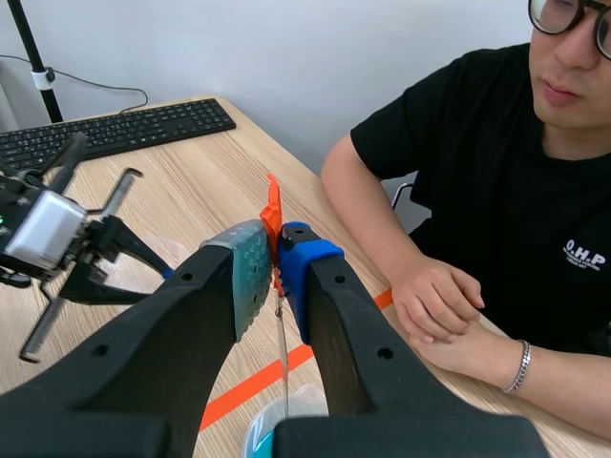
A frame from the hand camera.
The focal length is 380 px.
How far does the camera sit from the surface at (113,135)? Reply in plain English.

Around 0.697 m.

Tell me if the surface at (453,148) is nearer to the camera than 0.99 m. Return a boolean.

True

Compute the depth of the surface at (566,25) in camera coordinates. Reply in plain English.

It's 0.324 m away.

farther from camera: the surface at (360,43) than the surface at (2,315)? Return a boolean.

True

camera to the surface at (272,328) distance pls
Reply in plain English.

The depth is 0.466 m.

Along the viewing direction, how far away is the surface at (231,121)? Reply in plain English.

Estimated at 0.793 m.

